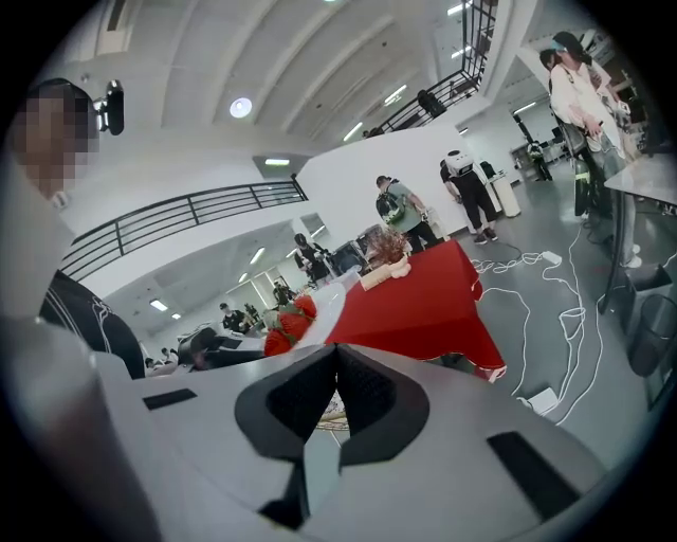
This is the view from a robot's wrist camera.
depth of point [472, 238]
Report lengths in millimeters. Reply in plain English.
The range from the camera to point [472, 238] is 2358mm.
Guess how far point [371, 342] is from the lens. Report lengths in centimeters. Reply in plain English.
The z-distance from the camera to point [371, 342] is 47.5cm.
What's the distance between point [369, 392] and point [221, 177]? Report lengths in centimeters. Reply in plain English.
The vector from point [369, 392] to point [221, 177] has a length of 471.7cm.
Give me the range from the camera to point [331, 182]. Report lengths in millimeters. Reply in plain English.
From the lens, point [331, 182] is about 3890mm away.
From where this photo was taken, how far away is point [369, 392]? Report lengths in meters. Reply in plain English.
The range from the camera to point [369, 392] is 0.072m.
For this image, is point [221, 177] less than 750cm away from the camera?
yes
